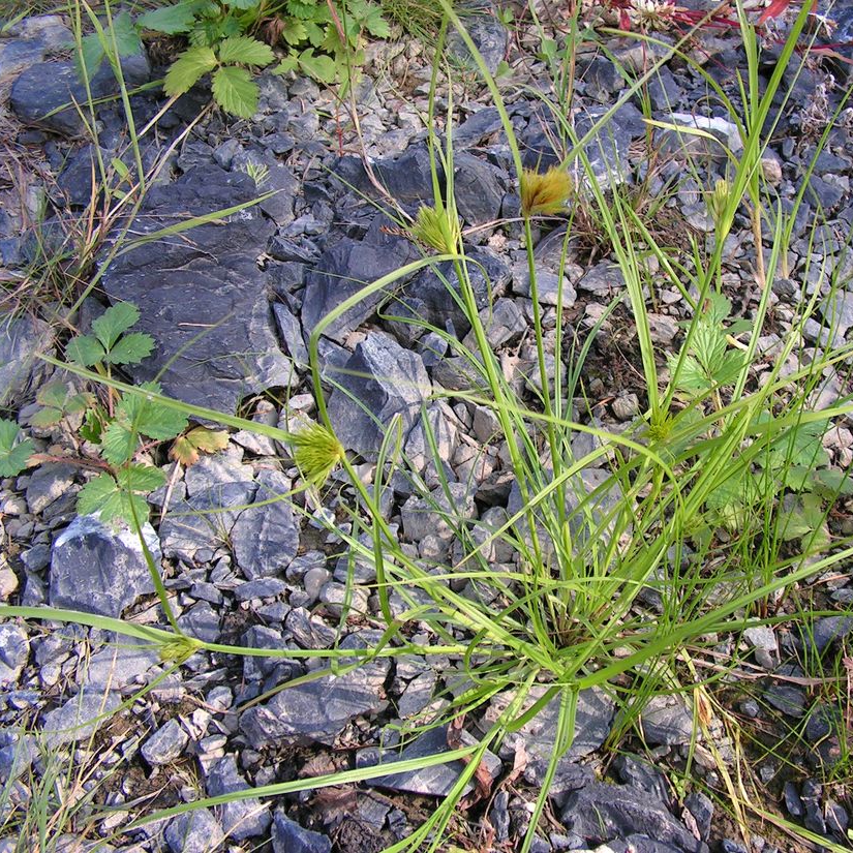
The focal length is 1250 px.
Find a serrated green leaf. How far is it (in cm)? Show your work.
Location: (112, 501)
Edges: (80, 491), (148, 515)
Size in the image = sqrt((148 - 80)**2 + (515 - 491)**2) = 72 px
Physical size ~ 2.8 cm
Distance = focal length * physical size / size in the image = 1250 * 2.8 / 72 = 48.6 cm
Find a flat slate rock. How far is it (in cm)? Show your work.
Location: (203, 294)
Edges: (187, 173), (221, 409)
Size in the image = sqrt((221 - 187)**2 + (409 - 173)**2) = 238 px
Physical size ~ 10.6 cm
Distance = focal length * physical size / size in the image = 1250 * 10.6 / 238 = 55.7 cm
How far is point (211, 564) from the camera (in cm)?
50.0
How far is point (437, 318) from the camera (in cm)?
56.3
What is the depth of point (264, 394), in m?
0.54
